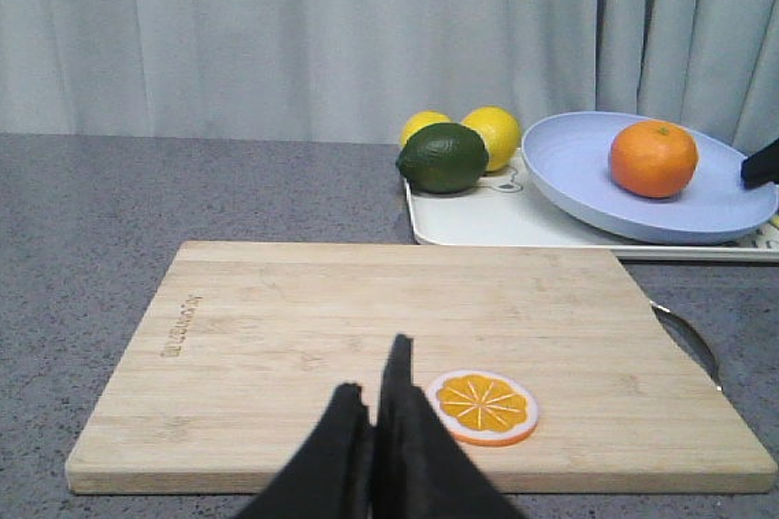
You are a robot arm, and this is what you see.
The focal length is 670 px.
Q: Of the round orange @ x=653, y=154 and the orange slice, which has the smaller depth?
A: The orange slice is nearer the lens.
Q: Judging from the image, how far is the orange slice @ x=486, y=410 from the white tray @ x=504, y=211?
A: Looks like 324mm.
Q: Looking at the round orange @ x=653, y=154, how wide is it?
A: Somewhere near 72mm.
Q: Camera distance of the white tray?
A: 630mm or so.
